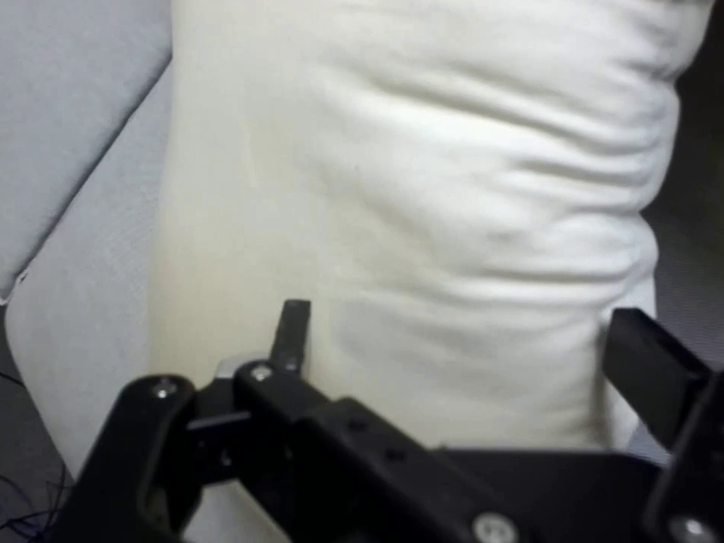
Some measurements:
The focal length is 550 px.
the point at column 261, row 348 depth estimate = 198 mm
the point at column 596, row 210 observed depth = 156 mm
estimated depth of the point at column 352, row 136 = 165 mm
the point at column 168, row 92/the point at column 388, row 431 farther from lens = the point at column 168, row 92
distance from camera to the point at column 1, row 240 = 550 mm
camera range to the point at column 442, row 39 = 149 mm
